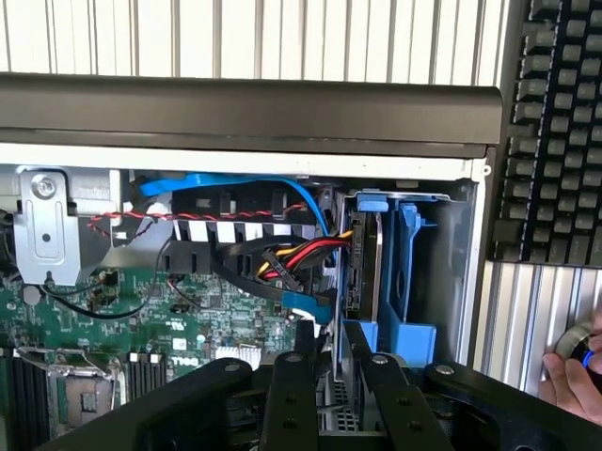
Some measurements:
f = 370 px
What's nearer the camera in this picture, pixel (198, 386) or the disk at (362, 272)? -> pixel (198, 386)
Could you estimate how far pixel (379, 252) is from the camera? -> 215 mm
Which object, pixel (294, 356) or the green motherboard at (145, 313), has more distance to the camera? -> the green motherboard at (145, 313)
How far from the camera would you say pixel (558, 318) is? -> 375 mm
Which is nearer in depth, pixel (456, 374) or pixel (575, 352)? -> pixel (456, 374)
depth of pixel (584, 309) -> 372 mm
